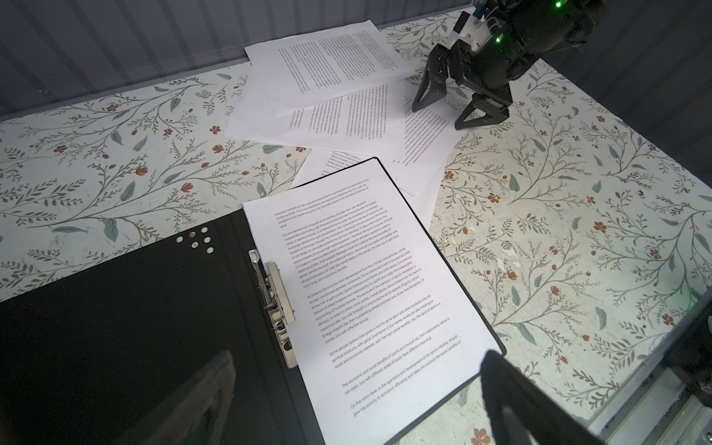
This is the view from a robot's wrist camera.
For alignment with the sheet at x=391, y=339, would you move the gripper left or right? Tell me briefly. Answer: The sheet at x=391, y=339? right.
How close are the fingertips to the metal clip at x=278, y=306, distance-wise in cm? Tell me briefly. Answer: Distance is 21.8 cm.
Depth estimate for the black folder at x=144, y=348, please. [cm] Tell me briefly. Answer: I'd estimate 26.4 cm.
What is the remaining forward travel for the fingers to reach the sheet at x=391, y=339 in cm? Tell me briefly. Answer: The sheet at x=391, y=339 is 13.9 cm ahead.
lateral offset of the black folder at x=144, y=348 from the gripper fingers in cm? Tell me briefly. Answer: Roughly 22.2 cm left for the black folder at x=144, y=348.
